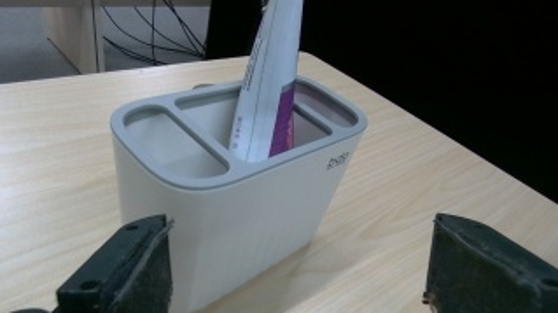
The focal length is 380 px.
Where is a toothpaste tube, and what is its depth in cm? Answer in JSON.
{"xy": [261, 135], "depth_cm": 23.1}
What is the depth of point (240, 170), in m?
0.174
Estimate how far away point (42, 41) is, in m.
1.875
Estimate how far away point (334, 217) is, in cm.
34.5
